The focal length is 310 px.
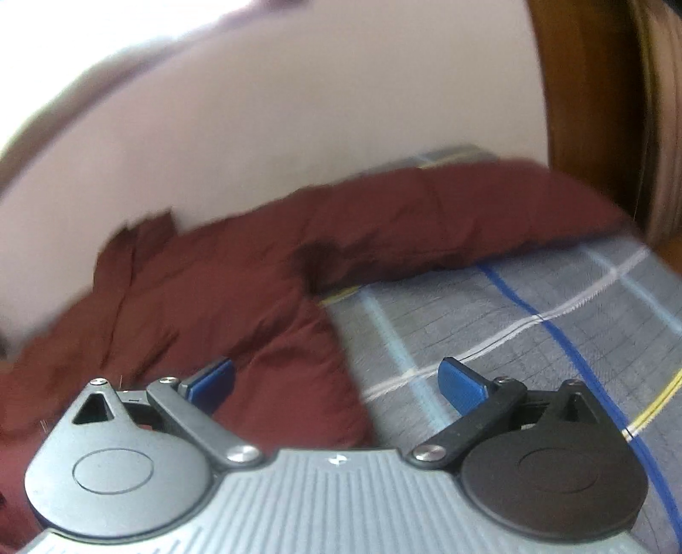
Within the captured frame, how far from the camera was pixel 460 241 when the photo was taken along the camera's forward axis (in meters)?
0.272

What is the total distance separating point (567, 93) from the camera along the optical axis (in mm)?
609

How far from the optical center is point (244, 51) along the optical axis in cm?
44.7

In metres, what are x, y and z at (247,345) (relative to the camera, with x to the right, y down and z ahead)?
(-0.062, 0.040, 0.225)

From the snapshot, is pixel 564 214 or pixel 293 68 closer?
pixel 564 214

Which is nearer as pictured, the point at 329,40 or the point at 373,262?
the point at 373,262

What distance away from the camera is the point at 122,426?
0.057 m

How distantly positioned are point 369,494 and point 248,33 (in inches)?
26.00

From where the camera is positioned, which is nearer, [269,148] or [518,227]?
[518,227]

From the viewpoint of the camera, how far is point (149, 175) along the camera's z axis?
1.724 feet

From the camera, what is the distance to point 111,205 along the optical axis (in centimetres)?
52.6

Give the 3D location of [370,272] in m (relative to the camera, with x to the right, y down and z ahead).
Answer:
(0.036, -0.018, 0.288)

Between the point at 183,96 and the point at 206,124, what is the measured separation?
78 mm

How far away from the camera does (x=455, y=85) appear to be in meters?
0.576

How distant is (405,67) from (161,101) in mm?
499

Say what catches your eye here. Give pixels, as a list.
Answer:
- jacket [239, 298]
- grey plaid sheet [533, 324]

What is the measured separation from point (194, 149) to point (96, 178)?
0.224m

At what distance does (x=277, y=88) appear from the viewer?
50.8cm
